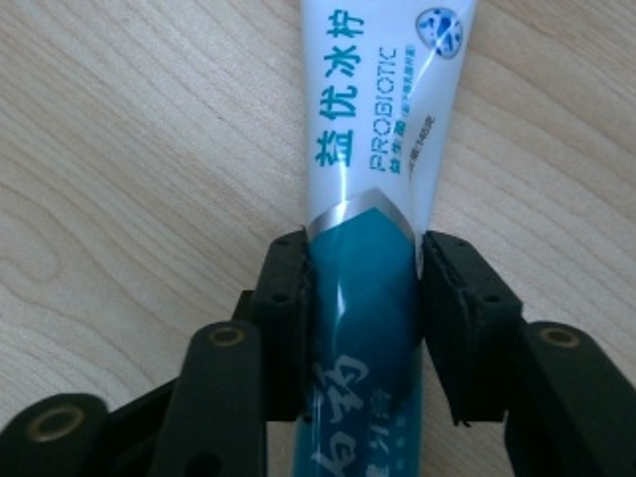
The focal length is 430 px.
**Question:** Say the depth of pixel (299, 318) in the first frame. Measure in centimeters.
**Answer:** 7.2 centimetres

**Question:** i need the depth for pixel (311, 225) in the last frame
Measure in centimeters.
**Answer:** 8.7 centimetres

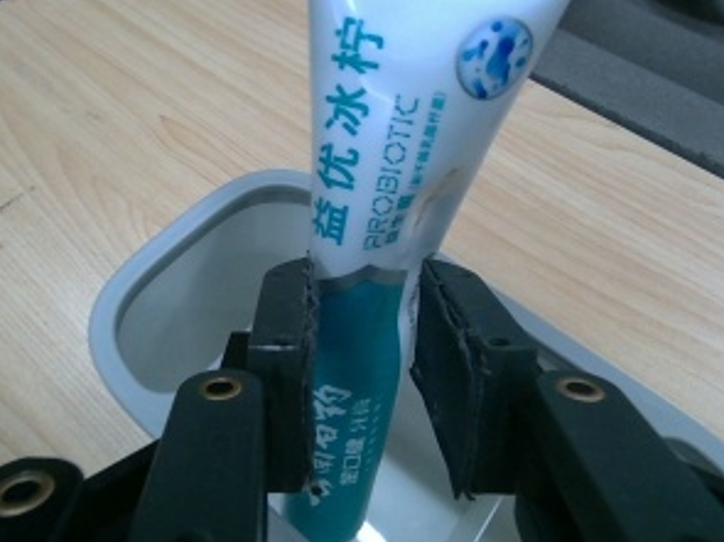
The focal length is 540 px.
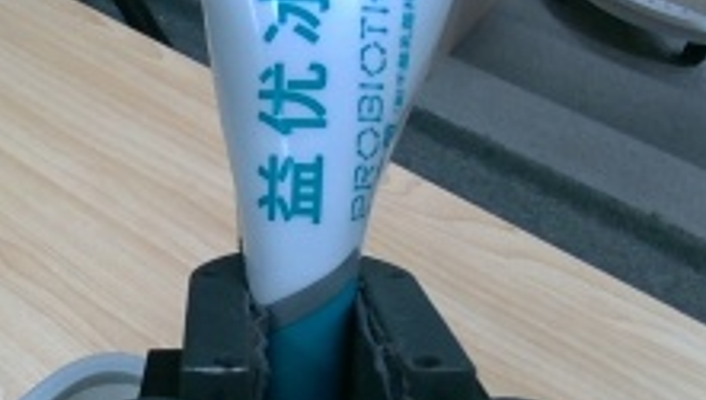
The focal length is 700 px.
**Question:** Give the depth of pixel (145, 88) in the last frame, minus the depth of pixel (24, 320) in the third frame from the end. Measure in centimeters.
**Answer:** 29.9 centimetres

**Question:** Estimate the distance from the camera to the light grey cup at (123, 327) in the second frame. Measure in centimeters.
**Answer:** 12.3 centimetres

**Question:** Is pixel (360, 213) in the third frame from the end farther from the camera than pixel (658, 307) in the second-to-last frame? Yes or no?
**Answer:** no

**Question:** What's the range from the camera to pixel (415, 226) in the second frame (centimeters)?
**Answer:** 8.6 centimetres

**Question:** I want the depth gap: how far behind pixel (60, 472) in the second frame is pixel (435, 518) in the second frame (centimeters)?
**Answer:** 15.2 centimetres

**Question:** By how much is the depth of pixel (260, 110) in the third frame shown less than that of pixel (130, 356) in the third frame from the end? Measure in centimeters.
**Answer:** 3.3 centimetres

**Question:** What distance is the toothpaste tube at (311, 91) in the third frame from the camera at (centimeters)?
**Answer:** 7.9 centimetres

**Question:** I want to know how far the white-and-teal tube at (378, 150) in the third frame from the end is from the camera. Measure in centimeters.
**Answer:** 8.4 centimetres

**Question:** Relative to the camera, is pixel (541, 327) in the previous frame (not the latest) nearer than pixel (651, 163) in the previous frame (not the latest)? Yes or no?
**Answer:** yes

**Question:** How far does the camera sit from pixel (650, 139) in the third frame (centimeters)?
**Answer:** 151.0 centimetres

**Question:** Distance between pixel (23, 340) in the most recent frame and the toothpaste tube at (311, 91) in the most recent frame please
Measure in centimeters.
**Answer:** 25.7 centimetres

